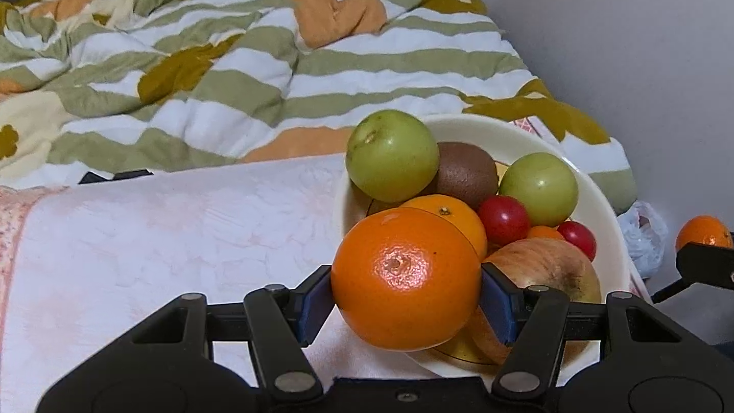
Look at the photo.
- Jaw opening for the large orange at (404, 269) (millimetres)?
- The true width of the large orange at (404, 269) is 53 millimeters.
